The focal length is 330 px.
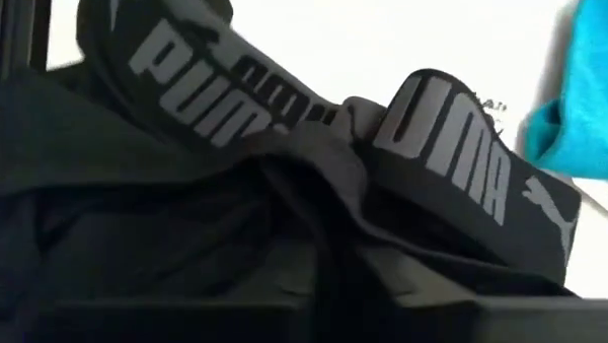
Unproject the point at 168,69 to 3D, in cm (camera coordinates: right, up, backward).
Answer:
(-4.7, 3.5, -11.2)

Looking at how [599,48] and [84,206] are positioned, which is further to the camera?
[599,48]

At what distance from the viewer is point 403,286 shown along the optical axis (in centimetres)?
6.2

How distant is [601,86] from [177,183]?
20.2 cm

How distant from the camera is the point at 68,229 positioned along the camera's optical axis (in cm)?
11.1

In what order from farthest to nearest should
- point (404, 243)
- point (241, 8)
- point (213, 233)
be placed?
point (241, 8), point (213, 233), point (404, 243)

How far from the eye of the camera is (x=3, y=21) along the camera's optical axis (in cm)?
13.3

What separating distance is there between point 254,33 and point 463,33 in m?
0.10

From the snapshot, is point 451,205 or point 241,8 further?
point 241,8

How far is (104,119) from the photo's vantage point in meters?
0.11

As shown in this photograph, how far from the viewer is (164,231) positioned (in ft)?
0.35

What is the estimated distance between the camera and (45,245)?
0.365 feet

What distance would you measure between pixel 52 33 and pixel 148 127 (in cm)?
7.4

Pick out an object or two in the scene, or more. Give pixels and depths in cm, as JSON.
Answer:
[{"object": "lettered waistband", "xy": [404, 135], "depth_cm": 9.8}]

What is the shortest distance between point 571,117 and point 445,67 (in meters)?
0.06

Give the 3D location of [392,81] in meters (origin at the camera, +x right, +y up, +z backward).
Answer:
(0.041, 0.042, -0.154)

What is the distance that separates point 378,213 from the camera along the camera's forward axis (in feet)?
0.32

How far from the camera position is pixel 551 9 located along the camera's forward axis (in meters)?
0.17
